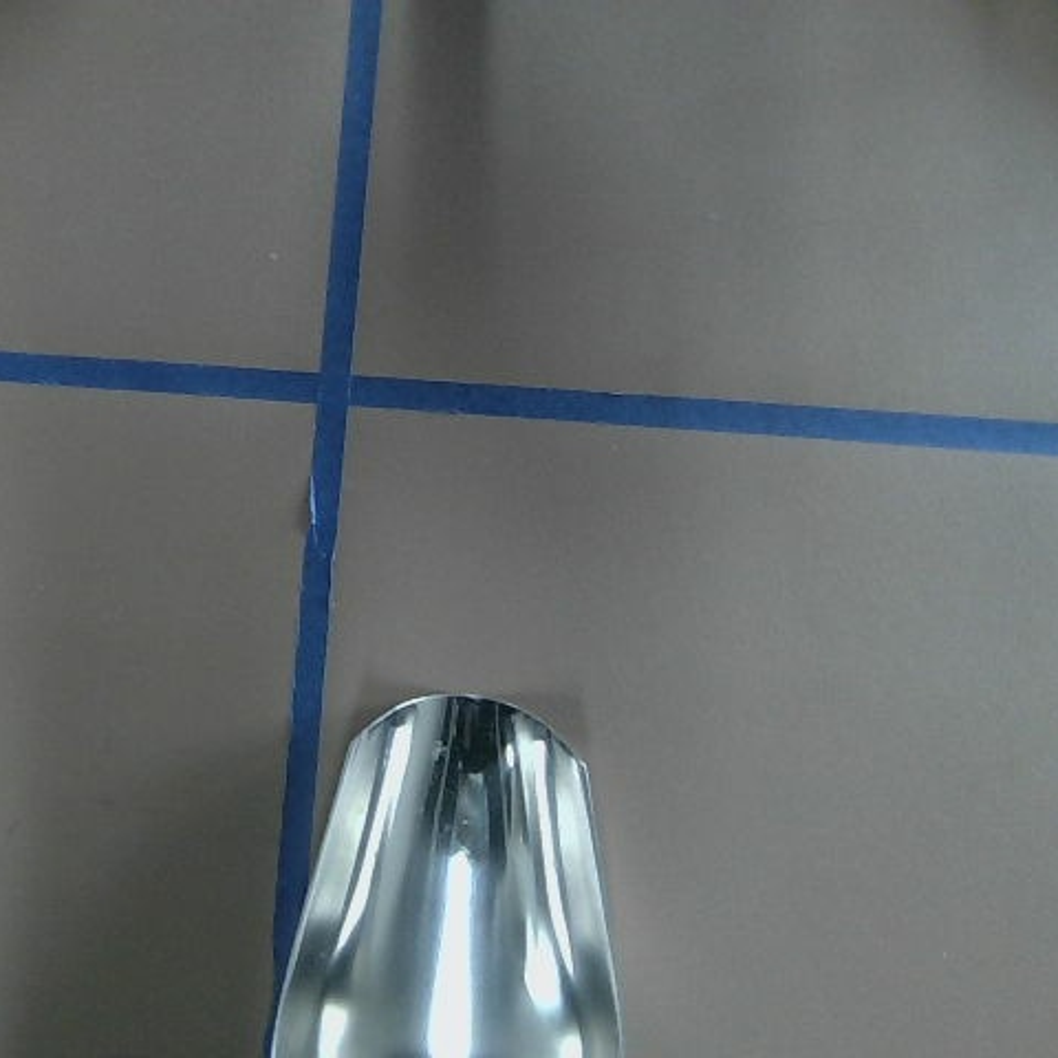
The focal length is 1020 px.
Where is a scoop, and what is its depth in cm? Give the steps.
Pixel: (448, 880)
Opposite edges: (314, 876), (600, 876)
Size in the image = 600 - 314 = 286 px
Physical size ≈ 8.6 cm
Depth = focal length * physical size / size in the image = 1020 * 8.6 / 286 = 30.7 cm
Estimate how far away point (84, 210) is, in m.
0.334
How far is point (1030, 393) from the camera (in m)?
0.315
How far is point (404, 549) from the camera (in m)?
0.325
